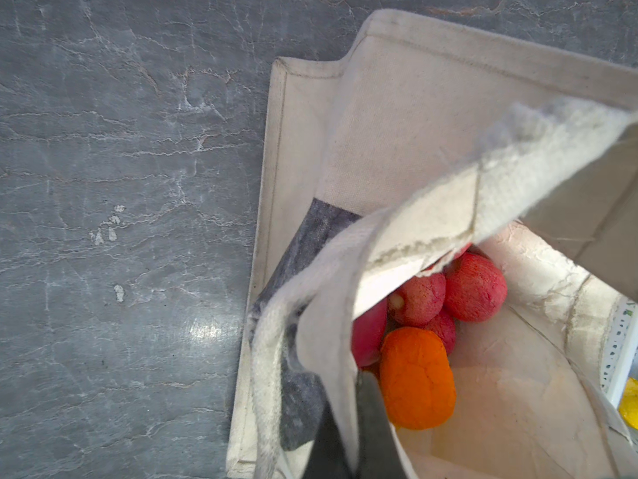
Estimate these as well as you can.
Tell which is farther away: the orange fruit at (417, 377) or pixel (211, 414).
pixel (211, 414)
Tell which is farther away: pixel (379, 409) or pixel (587, 289).
pixel (587, 289)
Tell which is farther away: pixel (165, 387) or pixel (184, 68).
pixel (165, 387)
What depth does the camera see pixel (32, 23) at? Use millimetres.
226
